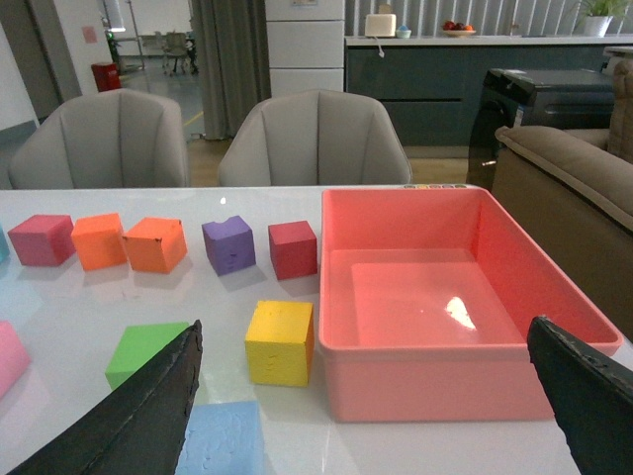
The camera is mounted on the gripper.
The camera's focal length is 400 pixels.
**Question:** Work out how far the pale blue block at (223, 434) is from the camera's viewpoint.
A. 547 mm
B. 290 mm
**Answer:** B

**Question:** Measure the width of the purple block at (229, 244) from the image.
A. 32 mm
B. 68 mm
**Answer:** B

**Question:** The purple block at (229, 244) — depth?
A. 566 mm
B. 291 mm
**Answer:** A

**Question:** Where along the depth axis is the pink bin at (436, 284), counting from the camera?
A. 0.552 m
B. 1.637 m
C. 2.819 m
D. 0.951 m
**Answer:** A

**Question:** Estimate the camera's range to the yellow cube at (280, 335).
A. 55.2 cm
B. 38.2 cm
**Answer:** B

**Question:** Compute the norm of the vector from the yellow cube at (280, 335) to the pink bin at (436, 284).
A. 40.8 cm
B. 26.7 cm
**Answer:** B

